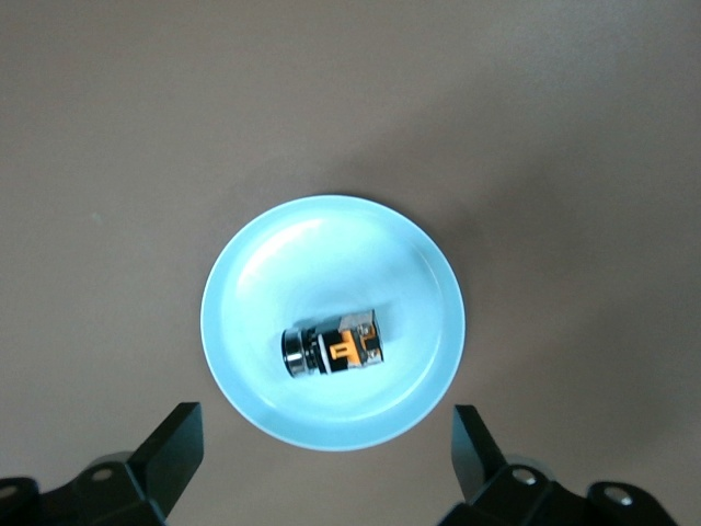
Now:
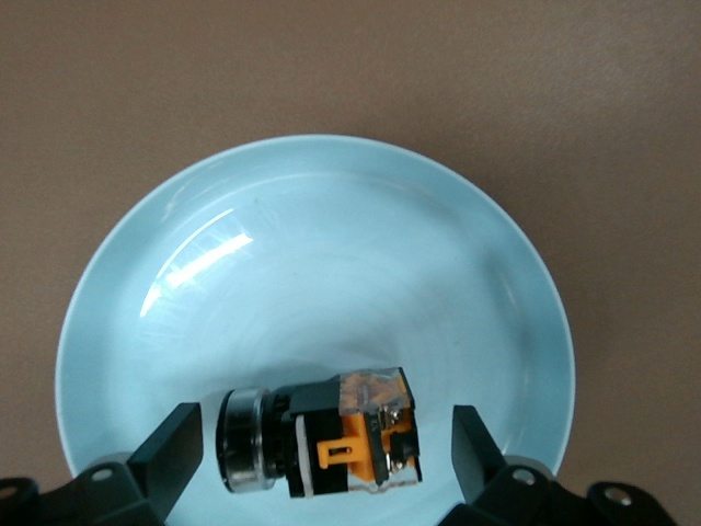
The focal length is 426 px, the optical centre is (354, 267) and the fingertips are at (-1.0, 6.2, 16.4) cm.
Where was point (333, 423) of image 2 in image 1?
[336, 336]
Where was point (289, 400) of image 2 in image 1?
[315, 329]
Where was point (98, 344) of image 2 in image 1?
[217, 314]
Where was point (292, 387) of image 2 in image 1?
[316, 324]
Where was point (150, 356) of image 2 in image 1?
[242, 318]
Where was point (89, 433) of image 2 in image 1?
[218, 358]
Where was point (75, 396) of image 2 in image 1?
[209, 340]
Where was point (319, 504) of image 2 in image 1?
[334, 376]
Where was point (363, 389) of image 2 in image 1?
[352, 321]
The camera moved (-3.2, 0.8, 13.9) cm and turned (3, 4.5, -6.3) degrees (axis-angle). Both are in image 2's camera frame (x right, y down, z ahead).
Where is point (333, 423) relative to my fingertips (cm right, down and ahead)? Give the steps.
Same point in image 1: (336, 336)
Lens distortion: small
With the camera's turn undone = (336, 336) rotated by (-3, -4.5, 6.3) degrees = (293, 355)
Parallax in y = 355 - 423 = -68 px
Pixels from centre = 355 - 267 = 88 px
Depth = (focal length × move down - pixels from centre × move ahead) / parallax = (426 × 0.8 - 88 × 13.9) / (-68) = (340.8 - 1223.2) / (-68) = -882.4 / (-68) = 13.0 cm
Right of the camera = (x - centre x) × depth / focal length = (333 - 354) × 13.0 / 426 = -0.6 cm
Down from the camera = (y - centre y) × depth / focal length = (423 - 267) × 13.0 / 426 = 4.8 cm
From the fingertips = (right, down, depth) - fingertips = (-0.6, 4.8, 13.0) - (-1.0, 6.2, 16.4) = (0.4, -1.4, -3.4) cm
Would the fingertips close on that exact spot? maybe
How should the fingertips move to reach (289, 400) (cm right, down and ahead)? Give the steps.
Same point in image 1: (315, 329)
Lens distortion: small
With the camera's turn undone = (315, 329) rotated by (-3, -4.5, 6.3) degrees = (273, 346)
Parallax in y = 346 - 400 = -54 px
Pixels from centre = 346 - 267 = 79 px
Depth = (focal length × move down - pixels from centre × move ahead) / parallax = (426 × 0.8 - 79 × 13.9) / (-54) = (340.8 - 1098.1) / (-54) = -757.3 / (-54) = 14.0 cm
Right of the camera = (x - centre x) × depth / focal length = (289 - 354) × 14.0 / 426 = -2.1 cm
Down from the camera = (y - centre y) × depth / focal length = (400 - 267) × 14.0 / 426 = 4.4 cm
From the fingertips = (right, down, depth) - fingertips = (-2.1, 4.4, 14.0) - (-1.0, 6.2, 16.4) = (-1.1, -1.8, -2.4) cm
Would the fingertips close on that exact spot? no
